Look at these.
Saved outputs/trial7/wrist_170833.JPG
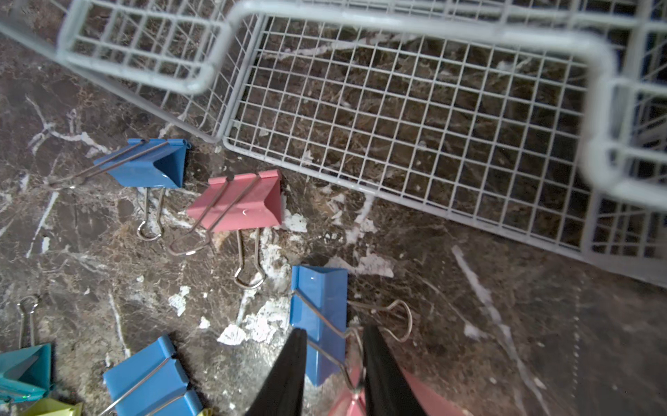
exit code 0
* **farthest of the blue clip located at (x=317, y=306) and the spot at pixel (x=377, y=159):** spot at pixel (x=377, y=159)
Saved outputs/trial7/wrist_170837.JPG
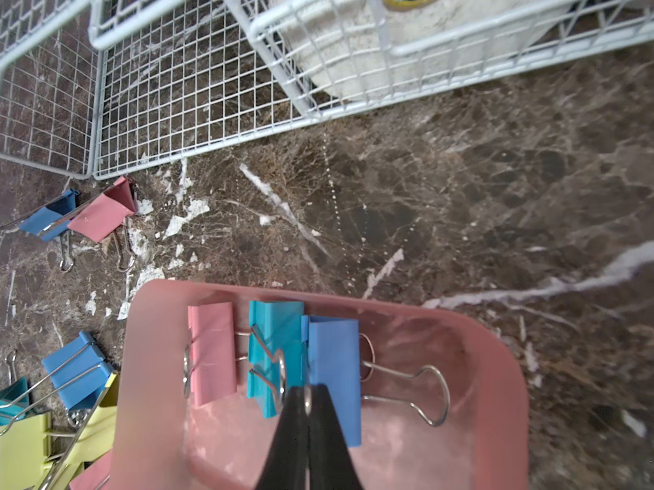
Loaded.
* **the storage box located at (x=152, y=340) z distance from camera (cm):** 16
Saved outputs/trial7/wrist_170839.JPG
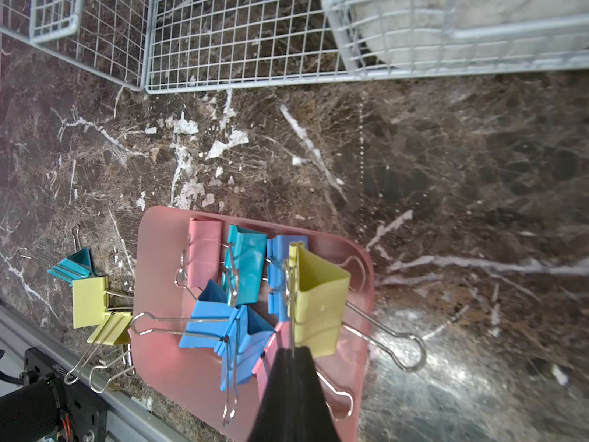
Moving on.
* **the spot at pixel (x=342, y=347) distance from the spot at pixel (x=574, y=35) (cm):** 18
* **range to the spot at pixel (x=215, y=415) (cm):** 21
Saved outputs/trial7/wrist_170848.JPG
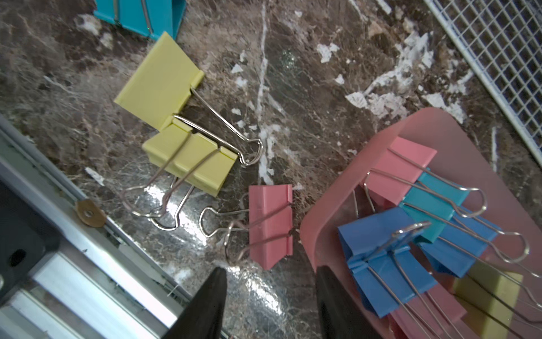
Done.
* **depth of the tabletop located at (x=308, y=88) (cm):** 16
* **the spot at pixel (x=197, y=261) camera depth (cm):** 14
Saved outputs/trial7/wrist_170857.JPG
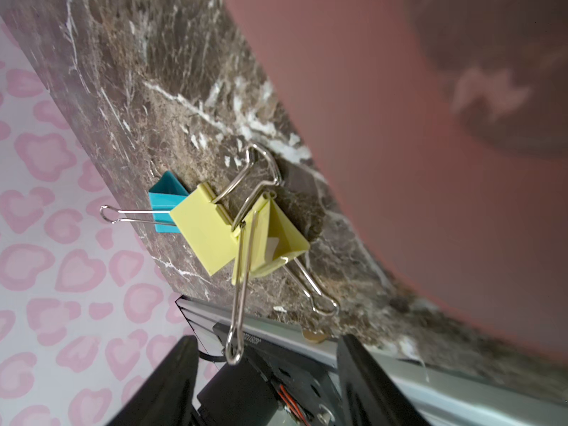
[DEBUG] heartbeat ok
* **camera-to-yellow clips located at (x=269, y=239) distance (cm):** 11
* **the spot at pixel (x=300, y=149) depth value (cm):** 10
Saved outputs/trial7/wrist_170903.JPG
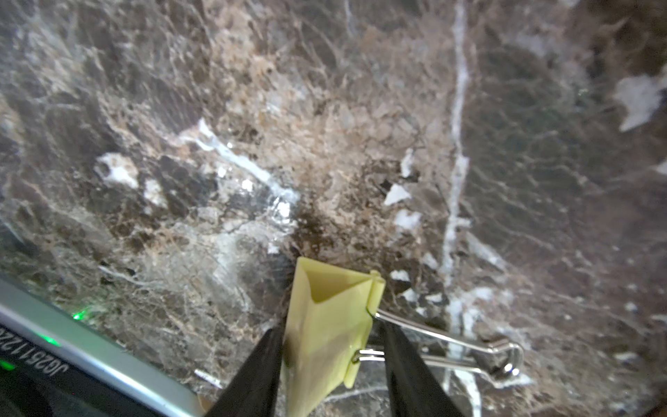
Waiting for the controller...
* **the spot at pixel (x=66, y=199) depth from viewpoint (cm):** 9
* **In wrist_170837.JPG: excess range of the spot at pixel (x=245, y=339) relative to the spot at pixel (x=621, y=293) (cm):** 5
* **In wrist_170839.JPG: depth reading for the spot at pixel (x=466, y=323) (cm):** 14
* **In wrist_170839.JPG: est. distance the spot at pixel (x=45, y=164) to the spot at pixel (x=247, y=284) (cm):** 39
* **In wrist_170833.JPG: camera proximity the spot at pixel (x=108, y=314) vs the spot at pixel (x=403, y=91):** spot at pixel (x=403, y=91)
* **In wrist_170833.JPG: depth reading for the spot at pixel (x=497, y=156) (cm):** 13
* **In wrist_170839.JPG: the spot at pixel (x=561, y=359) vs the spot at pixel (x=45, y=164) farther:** spot at pixel (x=45, y=164)
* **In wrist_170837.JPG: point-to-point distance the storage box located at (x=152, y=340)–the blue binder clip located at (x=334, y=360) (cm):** 11
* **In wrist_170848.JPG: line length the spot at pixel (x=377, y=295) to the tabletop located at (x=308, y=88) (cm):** 15
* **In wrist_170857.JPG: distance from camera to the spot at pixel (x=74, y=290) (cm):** 39
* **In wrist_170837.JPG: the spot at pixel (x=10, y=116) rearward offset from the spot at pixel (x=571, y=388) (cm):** 20
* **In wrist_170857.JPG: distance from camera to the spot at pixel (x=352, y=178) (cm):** 9
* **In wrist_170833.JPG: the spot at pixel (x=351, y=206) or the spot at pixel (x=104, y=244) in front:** spot at pixel (x=351, y=206)
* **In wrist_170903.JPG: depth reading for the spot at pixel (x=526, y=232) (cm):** 8
